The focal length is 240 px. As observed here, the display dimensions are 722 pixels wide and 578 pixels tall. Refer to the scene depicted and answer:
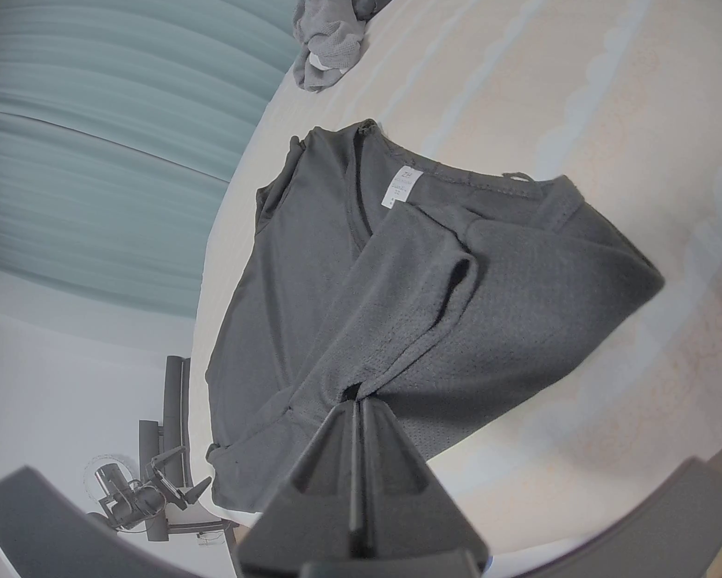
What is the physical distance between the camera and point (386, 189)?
0.163m

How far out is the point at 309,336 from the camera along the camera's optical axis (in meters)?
0.197

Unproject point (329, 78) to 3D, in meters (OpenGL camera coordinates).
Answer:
(-0.047, 0.328, -0.295)

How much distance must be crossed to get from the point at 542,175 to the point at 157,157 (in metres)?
1.780

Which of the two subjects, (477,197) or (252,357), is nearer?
(477,197)

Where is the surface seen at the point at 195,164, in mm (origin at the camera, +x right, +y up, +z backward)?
(-1024, 764, -1188)

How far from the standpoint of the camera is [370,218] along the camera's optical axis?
0.558 feet

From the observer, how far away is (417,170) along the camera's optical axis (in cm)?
14.5

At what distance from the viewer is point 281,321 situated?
23.9cm

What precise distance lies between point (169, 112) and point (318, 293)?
157.4 cm

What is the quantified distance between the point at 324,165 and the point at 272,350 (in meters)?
0.197

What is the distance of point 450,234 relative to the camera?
0.100m

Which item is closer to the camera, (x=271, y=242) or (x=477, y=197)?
(x=477, y=197)

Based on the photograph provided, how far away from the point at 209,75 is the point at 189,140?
395 mm

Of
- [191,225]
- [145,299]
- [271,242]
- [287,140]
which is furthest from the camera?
[145,299]

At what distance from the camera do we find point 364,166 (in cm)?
18.8

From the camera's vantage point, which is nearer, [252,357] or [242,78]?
[252,357]

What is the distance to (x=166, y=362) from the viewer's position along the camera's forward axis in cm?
177.5

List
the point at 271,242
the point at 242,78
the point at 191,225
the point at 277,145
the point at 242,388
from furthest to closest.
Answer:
the point at 191,225
the point at 242,78
the point at 277,145
the point at 271,242
the point at 242,388

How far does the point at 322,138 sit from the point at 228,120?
136.8 cm

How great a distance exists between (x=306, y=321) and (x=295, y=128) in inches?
14.86

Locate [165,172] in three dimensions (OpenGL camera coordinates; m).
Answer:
(-1.224, 0.718, -1.131)

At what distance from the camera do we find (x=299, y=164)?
0.284 meters
